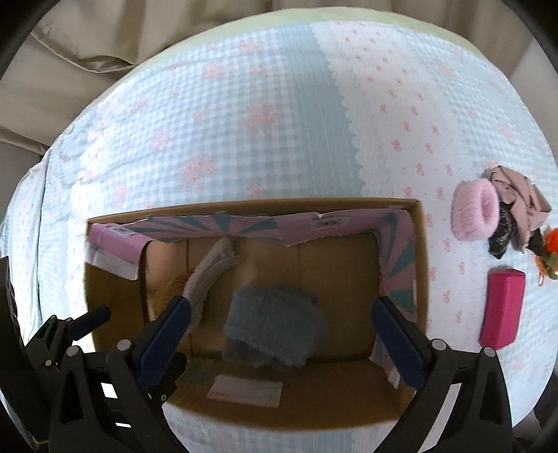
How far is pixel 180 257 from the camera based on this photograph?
23.9cm

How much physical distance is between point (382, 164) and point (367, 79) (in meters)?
0.147

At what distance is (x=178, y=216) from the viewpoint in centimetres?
15.2

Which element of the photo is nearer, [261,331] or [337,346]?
[261,331]

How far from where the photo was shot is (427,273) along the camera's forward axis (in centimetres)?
10.9

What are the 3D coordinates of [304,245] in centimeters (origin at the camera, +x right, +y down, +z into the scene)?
(2.6, 0.9, 21.6)

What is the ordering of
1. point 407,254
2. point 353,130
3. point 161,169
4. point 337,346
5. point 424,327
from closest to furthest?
point 424,327 → point 407,254 → point 337,346 → point 353,130 → point 161,169

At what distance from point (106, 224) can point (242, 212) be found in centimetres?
16.4

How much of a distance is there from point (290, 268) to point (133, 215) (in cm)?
16.0

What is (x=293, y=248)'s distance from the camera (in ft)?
0.714

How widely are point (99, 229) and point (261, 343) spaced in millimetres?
209

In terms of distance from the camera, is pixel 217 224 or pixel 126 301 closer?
pixel 217 224

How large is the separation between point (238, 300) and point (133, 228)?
125mm

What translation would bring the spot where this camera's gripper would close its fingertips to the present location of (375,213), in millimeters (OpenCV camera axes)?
(66, -53, 9)

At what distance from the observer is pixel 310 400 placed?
0.138 m

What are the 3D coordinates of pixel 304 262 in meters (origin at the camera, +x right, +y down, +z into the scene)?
(0.026, 0.026, 0.214)

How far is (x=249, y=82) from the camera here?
0.259m

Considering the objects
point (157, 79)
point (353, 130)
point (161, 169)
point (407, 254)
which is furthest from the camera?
point (157, 79)

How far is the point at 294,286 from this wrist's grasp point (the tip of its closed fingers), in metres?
0.085

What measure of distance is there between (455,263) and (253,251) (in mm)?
235

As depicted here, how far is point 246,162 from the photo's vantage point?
243 mm

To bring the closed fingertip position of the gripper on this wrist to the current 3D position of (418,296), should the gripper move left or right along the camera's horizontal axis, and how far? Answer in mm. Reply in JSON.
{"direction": "right", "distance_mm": 89}

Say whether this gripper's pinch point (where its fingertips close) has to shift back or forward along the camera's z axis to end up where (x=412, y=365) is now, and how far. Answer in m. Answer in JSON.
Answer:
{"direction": "back", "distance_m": 0.069}

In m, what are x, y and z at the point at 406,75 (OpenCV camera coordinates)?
(0.199, -0.252, 0.214)

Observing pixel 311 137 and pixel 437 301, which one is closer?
pixel 437 301

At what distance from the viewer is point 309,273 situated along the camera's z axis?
0.212 metres

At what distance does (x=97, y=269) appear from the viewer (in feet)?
0.571
